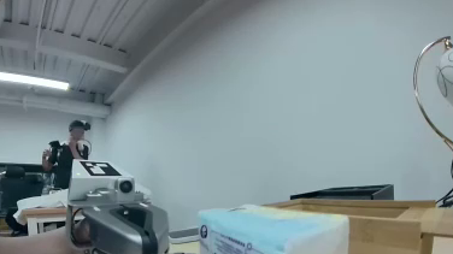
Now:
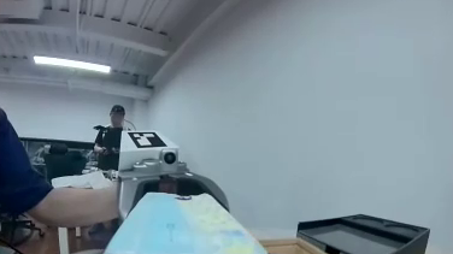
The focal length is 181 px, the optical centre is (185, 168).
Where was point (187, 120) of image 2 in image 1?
[150, 135]
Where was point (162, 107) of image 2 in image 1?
[120, 125]
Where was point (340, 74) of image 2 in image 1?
[292, 81]
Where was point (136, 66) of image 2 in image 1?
[94, 84]
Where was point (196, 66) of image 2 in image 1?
[157, 82]
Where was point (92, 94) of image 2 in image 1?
[47, 113]
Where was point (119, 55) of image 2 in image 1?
[77, 73]
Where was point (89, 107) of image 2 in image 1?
[45, 127]
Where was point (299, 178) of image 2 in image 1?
[265, 176]
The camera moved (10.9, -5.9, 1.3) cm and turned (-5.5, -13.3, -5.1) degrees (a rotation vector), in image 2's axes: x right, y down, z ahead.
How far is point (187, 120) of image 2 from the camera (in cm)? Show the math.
Match in image 1: (150, 135)
Lens distortion: small
Corrected for the turn = (150, 135) rotated by (5.5, 13.3, 5.1) degrees = (196, 116)
Parallax in x = 196 − 187 = 9 px, too small to triangulate
Depth ≈ 233.7 cm
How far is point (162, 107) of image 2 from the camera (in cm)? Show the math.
Match in image 1: (120, 125)
Lens distortion: small
Corrected for the turn = (120, 125) rotated by (5.5, 13.3, 5.1) degrees = (168, 105)
Parallax in x = 168 − 162 = 6 px, too small to triangulate
Depth ≈ 307.2 cm
